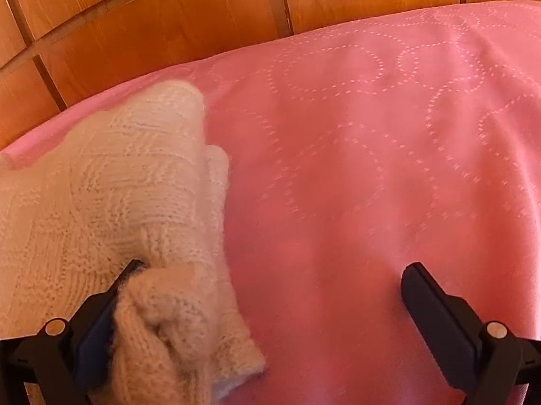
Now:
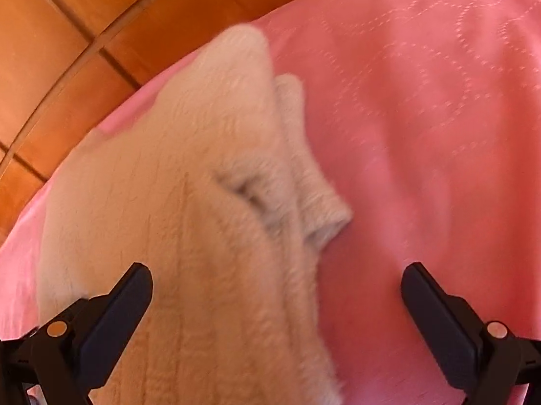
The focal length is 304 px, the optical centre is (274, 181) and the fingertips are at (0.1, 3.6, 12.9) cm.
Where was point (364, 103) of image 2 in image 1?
[300, 200]
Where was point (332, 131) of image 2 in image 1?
[253, 237]
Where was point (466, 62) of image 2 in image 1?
[435, 163]
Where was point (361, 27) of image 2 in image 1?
[313, 93]
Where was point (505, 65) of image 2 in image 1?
[482, 174]
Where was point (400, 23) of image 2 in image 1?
[361, 98]
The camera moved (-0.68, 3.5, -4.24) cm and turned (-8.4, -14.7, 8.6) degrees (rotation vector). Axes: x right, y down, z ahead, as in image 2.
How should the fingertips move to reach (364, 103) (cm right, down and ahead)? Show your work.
In image 1: (300, 200)
Lens distortion: too large to triangulate
Depth by eye ≈ 19.6 cm
Right of the camera ≈ 6.1 cm
Down from the camera ≈ -5.4 cm
From the fingertips = (right, down, depth) - fingertips = (6.1, -5.4, 19.6) - (0.1, 3.6, 12.9) = (6.0, -9.0, 6.7) cm
Between the fingers? no
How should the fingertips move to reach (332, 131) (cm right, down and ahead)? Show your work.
In image 1: (253, 237)
Lens distortion: small
Without the rotation = (253, 237) rotated by (8.4, 14.7, -8.6) degrees = (337, 189)
Shift in y = 189 - 131 = 58 px
Pixels from centre = 189 - 181 = 8 px
Depth = (focal length · move down - pixels from centre · move ahead) / shift = (304 · 3.5 - 8 · (-4.24)) / 58 = (1064 - (-33.92)) / 58 = 1097.92 / 58 = 18.9 cm
Right of the camera = (x - centre x) · depth / focal length = (332 - 274) · 18.9 / 304 = 3.6 cm
Down from the camera = (y - centre y) · depth / focal length = (131 - 181) · 18.9 / 304 = -3.1 cm
From the fingertips = (right, down, depth) - fingertips = (3.6, -3.1, 18.9) - (0.1, 3.6, 12.9) = (3.5, -6.7, 6.0) cm
Between the fingers? no
